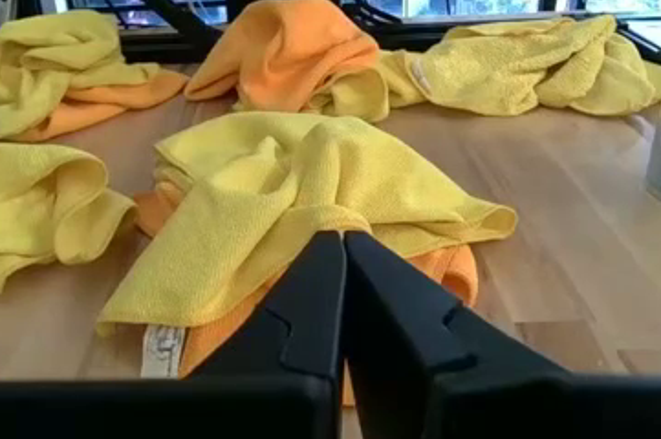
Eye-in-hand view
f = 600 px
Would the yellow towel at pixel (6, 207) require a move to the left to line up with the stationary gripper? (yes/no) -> no
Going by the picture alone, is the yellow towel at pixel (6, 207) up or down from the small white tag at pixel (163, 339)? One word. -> up
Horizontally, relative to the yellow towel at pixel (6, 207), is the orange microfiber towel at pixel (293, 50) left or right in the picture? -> right
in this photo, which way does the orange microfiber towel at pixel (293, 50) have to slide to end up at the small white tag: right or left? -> left
